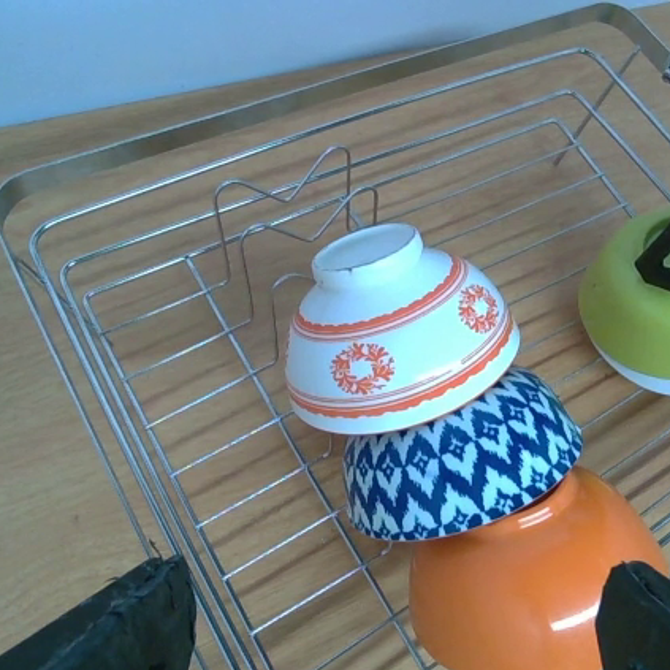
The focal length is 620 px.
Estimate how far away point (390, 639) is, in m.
0.330
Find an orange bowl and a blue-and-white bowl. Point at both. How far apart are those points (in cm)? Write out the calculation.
Orange bowl: at (531, 594), depth ≈ 23.1 cm
Blue-and-white bowl: at (468, 460), depth ≈ 24.4 cm
Offset across the image ≈ 5.4 cm
Depth offset = 24.4 - 23.1 = 1.3 cm
Distance = sqrt(offset across the image^2 + depth offset^2) = sqrt(5.4^2 + 1.3^2) = 5.6 cm
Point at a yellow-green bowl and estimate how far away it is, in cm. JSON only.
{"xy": [666, 325], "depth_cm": 33.6}
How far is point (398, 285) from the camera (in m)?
0.252
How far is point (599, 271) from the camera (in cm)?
37.3
